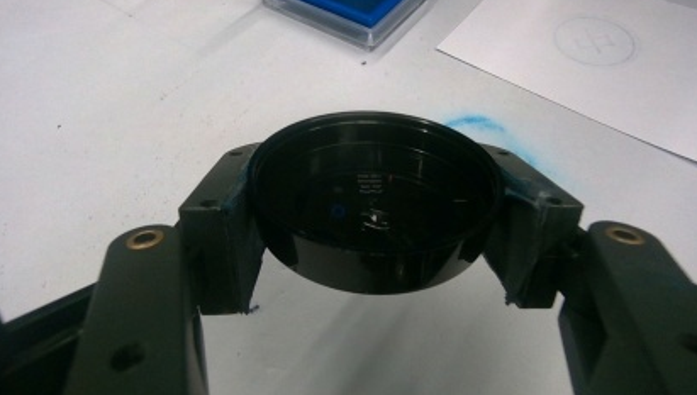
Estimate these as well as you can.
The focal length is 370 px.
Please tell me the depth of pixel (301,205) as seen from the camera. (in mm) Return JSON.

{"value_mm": 100}

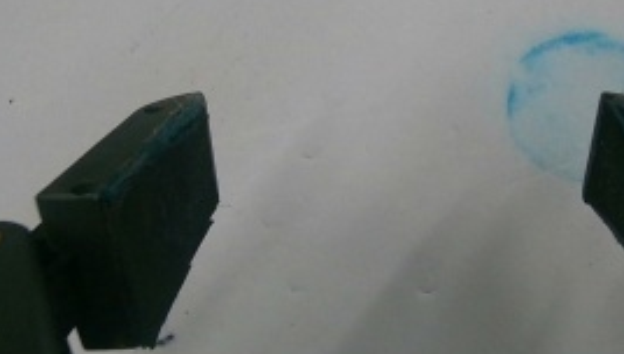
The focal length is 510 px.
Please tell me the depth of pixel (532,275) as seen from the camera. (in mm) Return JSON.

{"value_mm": 119}

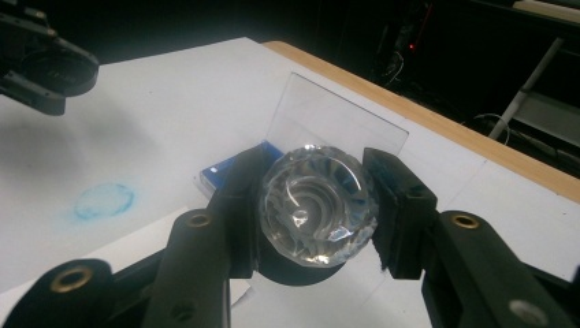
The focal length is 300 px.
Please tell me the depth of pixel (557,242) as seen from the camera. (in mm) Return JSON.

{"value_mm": 289}

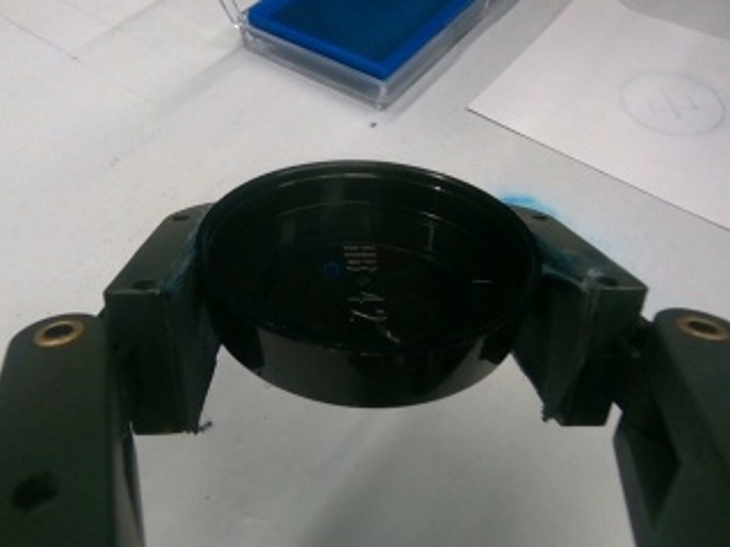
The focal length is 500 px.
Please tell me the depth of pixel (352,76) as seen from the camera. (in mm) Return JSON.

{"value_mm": 212}

